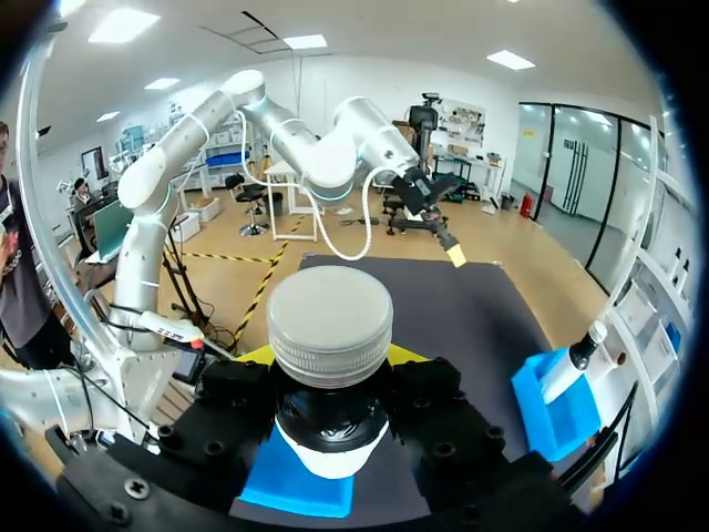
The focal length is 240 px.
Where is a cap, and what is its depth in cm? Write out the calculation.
Position in the image: (330, 321)
Edges: (268, 326), (391, 326)
Apparent size = 391 - 268 = 123 px
True size ≈ 4.1 cm
Distance from the camera = focal length · true size / apparent size = 240 · 4.1 / 123 = 8.0 cm
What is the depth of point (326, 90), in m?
3.32
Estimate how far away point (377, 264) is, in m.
0.69
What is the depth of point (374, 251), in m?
2.26
